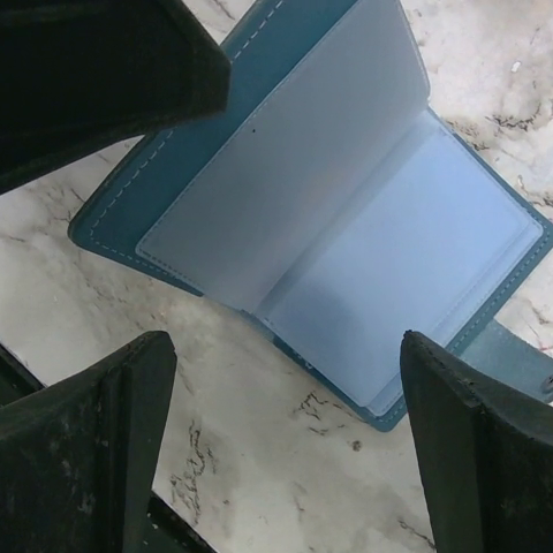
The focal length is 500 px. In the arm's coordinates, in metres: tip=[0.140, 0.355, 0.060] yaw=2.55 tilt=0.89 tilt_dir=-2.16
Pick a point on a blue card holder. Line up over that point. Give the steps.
Blue card holder: pixel (311, 206)
Where the gripper would land: (289, 331)
Gap right in the image ≈ 0.008 m
Gap up in the image ≈ 0.043 m
Image right, in the arm's axes = (cos(yaw), sin(yaw)) = (cos(2.55), sin(2.55)) = (-0.830, 0.558)
Image up, in the arm's axes = (-sin(yaw), cos(yaw)) = (-0.558, -0.830)
Move = gap right × image right + gap up × image up = 0.008 × (-0.830, 0.558) + 0.043 × (-0.558, -0.830) = (-0.031, -0.031) m
New position = tip + move = (0.140, 0.355) + (-0.031, -0.031) = (0.109, 0.324) m
Distance to move = √((-0.031)² + (-0.031)²) = 0.044 m
Lined up before moving (within 0.02 m)? 0.044 ≥ 0.02, so no
